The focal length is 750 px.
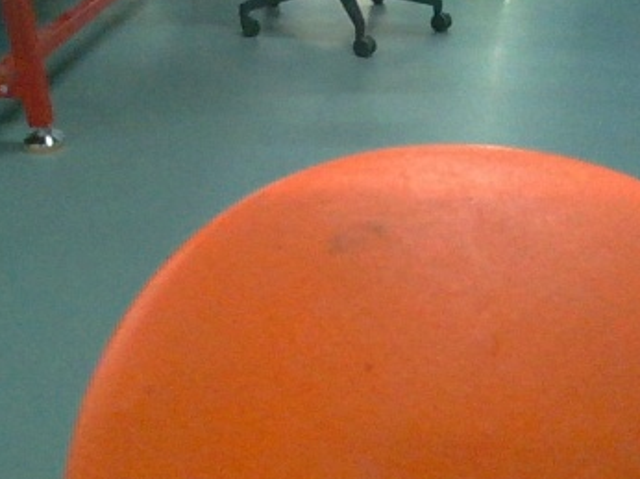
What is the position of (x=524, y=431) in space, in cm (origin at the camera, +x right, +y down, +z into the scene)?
(1.8, 1.7, 6.7)

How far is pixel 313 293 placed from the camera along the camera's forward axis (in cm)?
7.9

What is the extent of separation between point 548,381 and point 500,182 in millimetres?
28

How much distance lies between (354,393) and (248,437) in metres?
0.011

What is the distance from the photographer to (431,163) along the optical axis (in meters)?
0.094

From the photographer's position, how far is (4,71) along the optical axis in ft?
4.948

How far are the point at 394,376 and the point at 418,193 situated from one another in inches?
1.02

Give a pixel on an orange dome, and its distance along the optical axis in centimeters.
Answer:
(504, 415), 6.8 centimeters

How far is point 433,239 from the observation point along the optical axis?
8.2 cm

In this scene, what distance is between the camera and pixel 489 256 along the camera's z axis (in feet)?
0.265

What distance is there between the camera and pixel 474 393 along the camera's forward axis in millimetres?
70

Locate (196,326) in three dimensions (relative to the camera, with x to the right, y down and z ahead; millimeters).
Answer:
(-13, 9, 78)

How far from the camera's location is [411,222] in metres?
0.085

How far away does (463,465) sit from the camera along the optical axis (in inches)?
2.60
